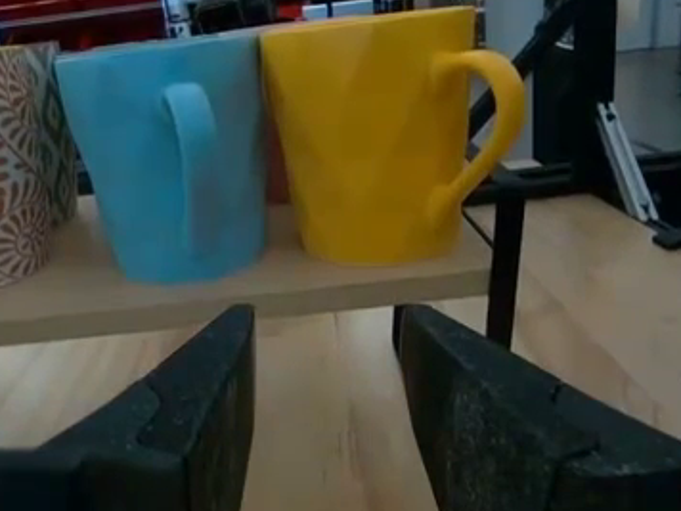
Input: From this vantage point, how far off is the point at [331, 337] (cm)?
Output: About 51.1cm.
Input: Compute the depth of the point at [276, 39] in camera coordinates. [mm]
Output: About 233mm.
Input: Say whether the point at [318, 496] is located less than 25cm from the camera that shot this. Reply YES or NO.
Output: NO.
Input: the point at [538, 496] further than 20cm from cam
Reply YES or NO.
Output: NO.
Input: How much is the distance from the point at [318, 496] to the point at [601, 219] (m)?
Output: About 0.504m.
